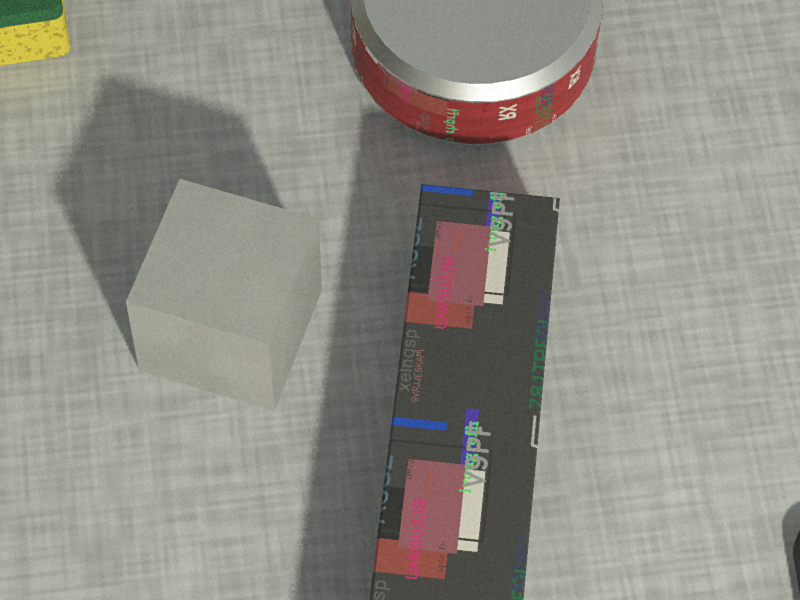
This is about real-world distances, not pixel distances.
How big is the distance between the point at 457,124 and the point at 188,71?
0.324 ft

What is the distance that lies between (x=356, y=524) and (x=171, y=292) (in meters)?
0.093

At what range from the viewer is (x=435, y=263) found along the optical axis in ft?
2.408

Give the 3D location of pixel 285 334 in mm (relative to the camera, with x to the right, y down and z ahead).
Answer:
(-36, 11, 728)

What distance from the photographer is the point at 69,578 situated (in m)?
0.719

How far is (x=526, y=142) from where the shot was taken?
0.797m

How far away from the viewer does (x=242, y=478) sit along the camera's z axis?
28.98 inches

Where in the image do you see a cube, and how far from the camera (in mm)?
(226, 294), 715 mm

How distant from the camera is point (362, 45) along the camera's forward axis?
0.782 m

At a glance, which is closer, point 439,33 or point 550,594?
point 550,594

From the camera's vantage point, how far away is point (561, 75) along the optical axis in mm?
773

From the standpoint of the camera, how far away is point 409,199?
78.6 centimetres

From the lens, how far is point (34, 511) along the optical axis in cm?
73.0

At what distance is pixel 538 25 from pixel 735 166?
0.273 feet

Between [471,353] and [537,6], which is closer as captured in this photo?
[471,353]

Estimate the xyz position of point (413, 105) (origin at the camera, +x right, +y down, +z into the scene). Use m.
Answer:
(0.004, -0.065, 0.780)

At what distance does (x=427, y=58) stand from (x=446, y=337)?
10.4cm
